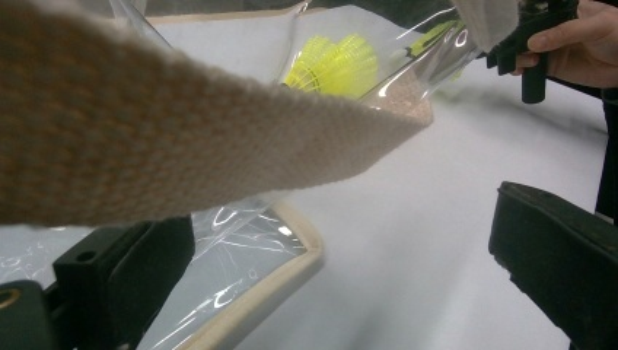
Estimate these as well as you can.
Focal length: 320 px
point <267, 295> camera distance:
14 cm.
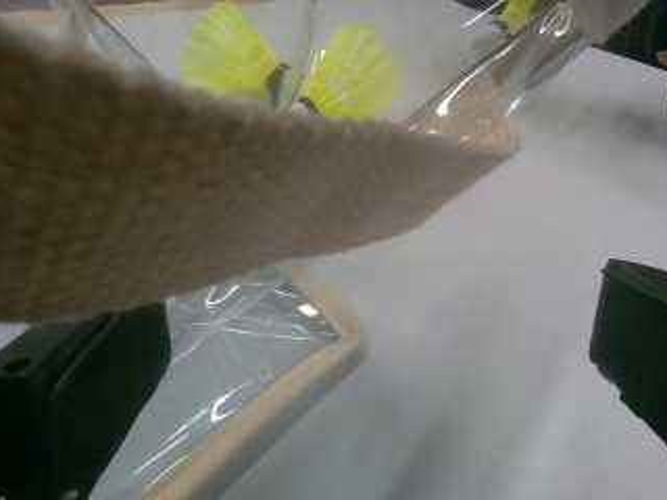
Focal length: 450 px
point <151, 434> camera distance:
14 cm.
